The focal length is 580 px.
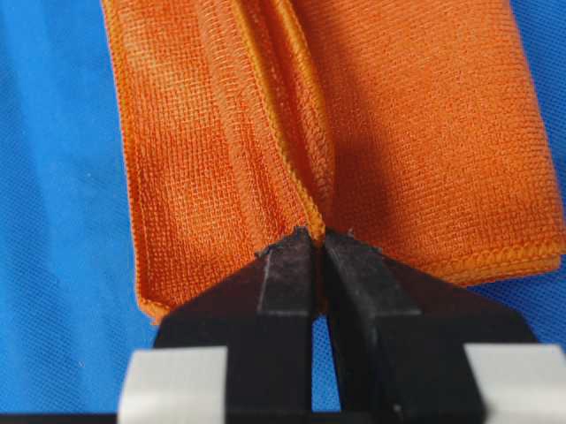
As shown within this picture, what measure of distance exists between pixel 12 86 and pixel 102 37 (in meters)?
0.042

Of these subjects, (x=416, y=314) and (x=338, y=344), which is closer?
(x=416, y=314)

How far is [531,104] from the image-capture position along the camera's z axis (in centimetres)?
17.1

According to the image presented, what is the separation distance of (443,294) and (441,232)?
0.245ft

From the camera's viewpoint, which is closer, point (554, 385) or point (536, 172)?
point (554, 385)

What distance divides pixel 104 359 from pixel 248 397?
0.501ft

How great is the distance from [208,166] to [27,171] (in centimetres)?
8.7

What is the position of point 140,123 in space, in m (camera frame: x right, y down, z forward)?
(-0.047, -0.032, 0.191)

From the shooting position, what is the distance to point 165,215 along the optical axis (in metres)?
0.185

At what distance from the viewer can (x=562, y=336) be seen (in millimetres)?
183

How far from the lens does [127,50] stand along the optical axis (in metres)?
0.196

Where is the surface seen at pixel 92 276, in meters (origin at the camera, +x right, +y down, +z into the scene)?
(-0.072, 0.022, 0.219)

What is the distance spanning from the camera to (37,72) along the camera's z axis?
0.755 feet

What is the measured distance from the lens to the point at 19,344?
0.221 m

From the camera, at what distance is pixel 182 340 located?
0.078m

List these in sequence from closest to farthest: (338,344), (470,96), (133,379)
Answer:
(133,379)
(338,344)
(470,96)

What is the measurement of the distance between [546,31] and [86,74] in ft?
0.565

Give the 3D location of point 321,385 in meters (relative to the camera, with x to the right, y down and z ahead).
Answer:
(0.015, 0.059, 0.203)

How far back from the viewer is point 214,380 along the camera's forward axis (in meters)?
0.076

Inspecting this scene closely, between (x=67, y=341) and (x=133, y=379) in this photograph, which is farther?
(x=67, y=341)

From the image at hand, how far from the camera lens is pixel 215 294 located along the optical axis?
9.6 cm

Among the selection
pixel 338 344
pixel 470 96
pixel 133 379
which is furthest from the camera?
pixel 470 96

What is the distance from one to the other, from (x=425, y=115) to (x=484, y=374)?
0.117 metres
